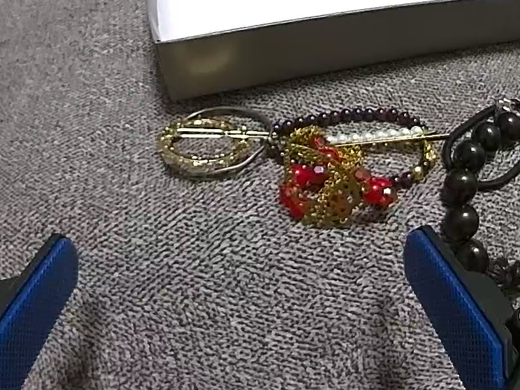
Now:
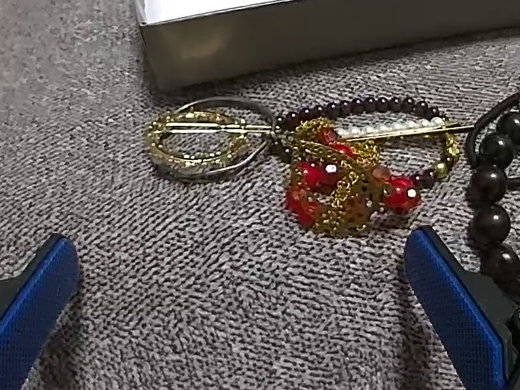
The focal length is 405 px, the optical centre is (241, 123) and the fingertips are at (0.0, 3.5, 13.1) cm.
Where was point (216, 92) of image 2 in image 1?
[222, 102]
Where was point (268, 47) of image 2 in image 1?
[270, 63]
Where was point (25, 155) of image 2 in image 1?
[51, 154]
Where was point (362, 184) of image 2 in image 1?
[344, 183]
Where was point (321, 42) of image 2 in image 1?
[319, 59]
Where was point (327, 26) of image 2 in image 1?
[321, 45]
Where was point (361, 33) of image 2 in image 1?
[352, 50]
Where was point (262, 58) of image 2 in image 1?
[264, 73]
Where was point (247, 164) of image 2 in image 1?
[247, 165]
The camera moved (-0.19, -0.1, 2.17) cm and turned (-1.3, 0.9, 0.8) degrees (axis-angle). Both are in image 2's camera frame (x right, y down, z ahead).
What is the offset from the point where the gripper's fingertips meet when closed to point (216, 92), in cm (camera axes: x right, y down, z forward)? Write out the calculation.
Same point in image 1: (222, 102)
Lens distortion: small
Corrected for the turn = (222, 102) rotated by (1.3, -0.9, -0.8) degrees = (215, 93)
Shift in x = 215 - 216 = -1 px, too small to triangulate
Depth by eye ≈ 17.1 cm
Right of the camera = (x - centre x) · depth / focal length = (216 - 241) · 17.1 / 405 = -1.1 cm
Down from the camera = (y - centre y) · depth / focal length = (92 - 123) · 17.1 / 405 = -1.3 cm
Offset = (right, down, depth) - fingertips = (-1.1, -1.3, 17.1) - (0.0, 3.5, 13.1) = (-1.1, -4.8, 4.0) cm
Would closing now pinch that exact spot? no
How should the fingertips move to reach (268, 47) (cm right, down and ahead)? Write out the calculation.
Same point in image 1: (270, 63)
Lens distortion: small
Corrected for the turn = (270, 63) rotated by (1.3, -0.9, -0.8) degrees = (263, 53)
Shift in y = 53 - 47 = 6 px, too small to triangulate
Depth by eye ≈ 16.3 cm
Right of the camera = (x - centre x) · depth / focal length = (268 - 241) · 16.3 / 405 = 1.1 cm
Down from the camera = (y - centre y) · depth / focal length = (47 - 123) · 16.3 / 405 = -3.1 cm
Offset = (right, down, depth) - fingertips = (1.1, -3.1, 16.3) - (0.0, 3.5, 13.1) = (1.1, -6.6, 3.2) cm
Would closing now pinch that exact spot? no
